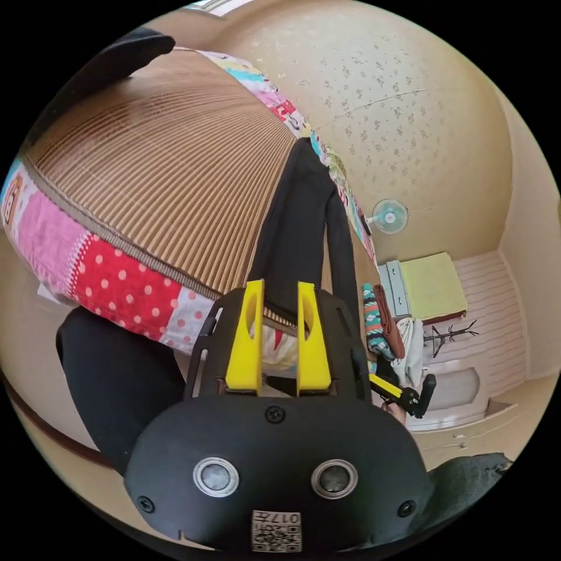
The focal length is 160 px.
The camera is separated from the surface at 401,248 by 2.19 metres.
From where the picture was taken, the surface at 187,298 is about 0.19 metres away.
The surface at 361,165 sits 1.33 metres from the camera.
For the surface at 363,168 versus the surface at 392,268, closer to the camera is the surface at 363,168.
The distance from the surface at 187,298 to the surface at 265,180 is 0.34 metres.
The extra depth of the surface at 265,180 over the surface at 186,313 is 0.18 metres.
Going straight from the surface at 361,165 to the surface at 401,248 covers 1.53 metres.
